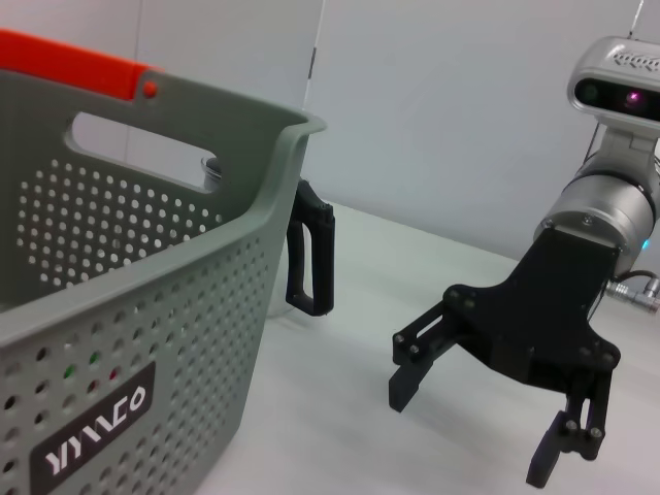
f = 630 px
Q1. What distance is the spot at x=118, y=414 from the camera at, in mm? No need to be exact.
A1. Depth: 215 millimetres.

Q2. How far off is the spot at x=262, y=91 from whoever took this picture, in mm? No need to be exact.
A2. Depth: 836 millimetres.

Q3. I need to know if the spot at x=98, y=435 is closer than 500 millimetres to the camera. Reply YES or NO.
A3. YES

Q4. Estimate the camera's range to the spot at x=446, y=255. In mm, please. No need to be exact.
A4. Roughly 813 millimetres.

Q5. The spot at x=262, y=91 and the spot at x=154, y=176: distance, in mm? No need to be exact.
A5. About 475 millimetres apart.

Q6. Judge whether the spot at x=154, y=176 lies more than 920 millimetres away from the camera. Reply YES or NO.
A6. NO

